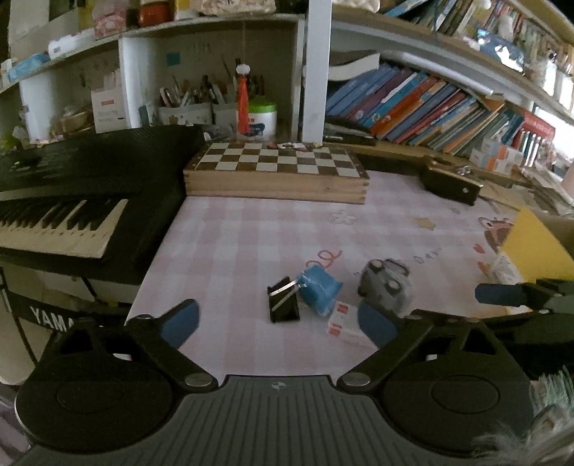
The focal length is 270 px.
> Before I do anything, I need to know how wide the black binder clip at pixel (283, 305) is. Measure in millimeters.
Around 28 mm across.
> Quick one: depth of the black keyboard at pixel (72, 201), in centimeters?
Close to 36.3 cm.
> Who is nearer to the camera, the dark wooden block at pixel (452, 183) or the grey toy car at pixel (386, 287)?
The grey toy car is in front.
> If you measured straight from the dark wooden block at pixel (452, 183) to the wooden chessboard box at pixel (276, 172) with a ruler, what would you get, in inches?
13.6 in or so.
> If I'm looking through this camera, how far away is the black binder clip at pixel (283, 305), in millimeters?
Around 247 mm.
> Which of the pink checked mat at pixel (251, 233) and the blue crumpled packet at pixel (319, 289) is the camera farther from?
The pink checked mat is further away.
